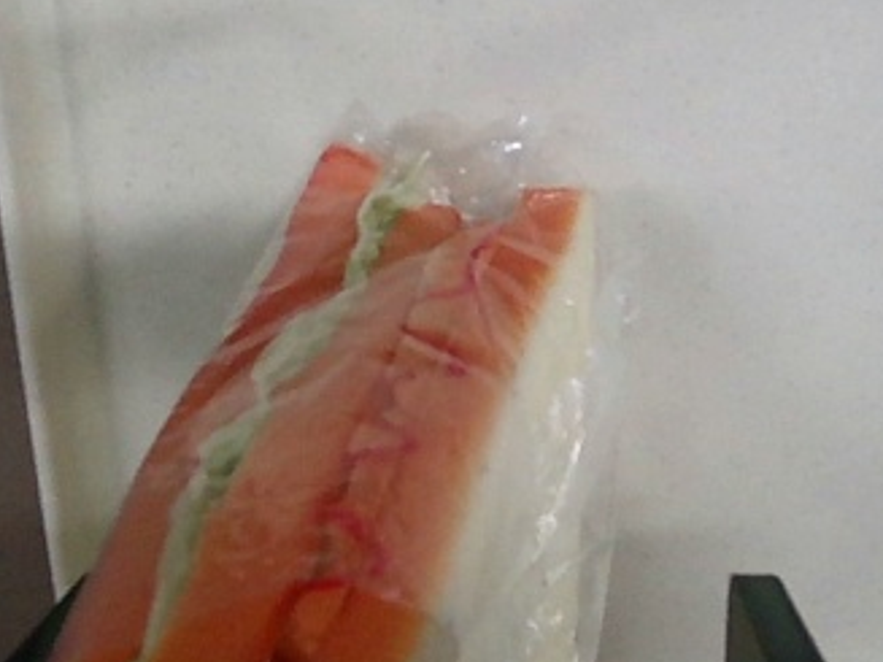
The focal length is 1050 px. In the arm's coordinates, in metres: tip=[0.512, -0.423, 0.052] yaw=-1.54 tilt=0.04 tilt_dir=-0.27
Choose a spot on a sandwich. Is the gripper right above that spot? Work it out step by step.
Sandwich: at (365, 506)
Where the gripper would land: (442, 598)
Error right in the image ~ -0.006 m
Error up in the image ~ 0.028 m
Image right, in the arm's axes = (cos(yaw), sin(yaw)) = (cos(-1.54), sin(-1.54)) = (0.031, -1.000)
Image up, in the arm's axes = (-sin(yaw), cos(yaw)) = (1.000, 0.031)
Move = error right * image right + error up * image up = -0.006 * (0.031, -1.000) + 0.028 * (1.000, 0.031) = (0.028, 0.007) m
Goal = tip + move = (0.512, -0.423) + (0.028, 0.007) = (0.540, -0.416) m
Length of the move = sqrt(0.028**2 + 0.007**2) = 0.029 m
Lined up (within 0.02 m)? 0.029 >= 0.02, so no
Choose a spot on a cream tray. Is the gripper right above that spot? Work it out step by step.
Cream tray: at (865, 6)
Where the gripper would land: (442, 598)
Error right in the image ~ 0.080 m
Error up in the image ~ 0.095 m
Image right, in the arm's axes = (cos(yaw), sin(yaw)) = (cos(-1.54), sin(-1.54)) = (0.031, -1.000)
Image up, in the arm's axes = (-sin(yaw), cos(yaw)) = (1.000, 0.031)
Move = error right * image right + error up * image up = 0.080 * (0.031, -1.000) + 0.095 * (1.000, 0.031) = (0.097, -0.077) m
Goal = tip + move = (0.512, -0.423) + (0.097, -0.077) = (0.609, -0.500) m
Length of the move = sqrt(0.097**2 + (-0.077)**2) = 0.124 m
Lined up (within 0.02 m)? 0.124 >= 0.02, so no
